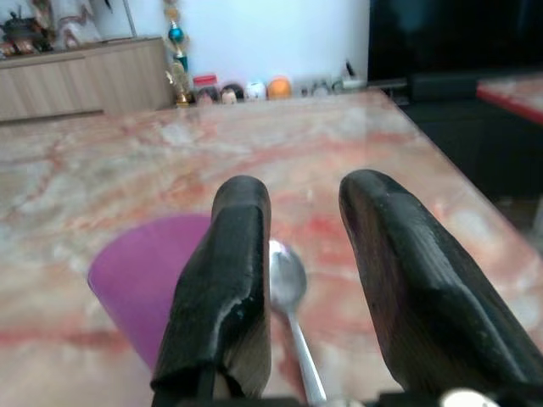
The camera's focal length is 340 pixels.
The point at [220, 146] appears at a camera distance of 533 mm.
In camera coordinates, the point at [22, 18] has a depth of 1201 mm.
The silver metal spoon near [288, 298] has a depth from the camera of 224 mm.
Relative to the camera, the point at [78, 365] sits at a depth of 199 mm.
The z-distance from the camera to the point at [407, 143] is 460 mm.
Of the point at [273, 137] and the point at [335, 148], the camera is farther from the point at [273, 137].
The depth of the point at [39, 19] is 1155 mm.
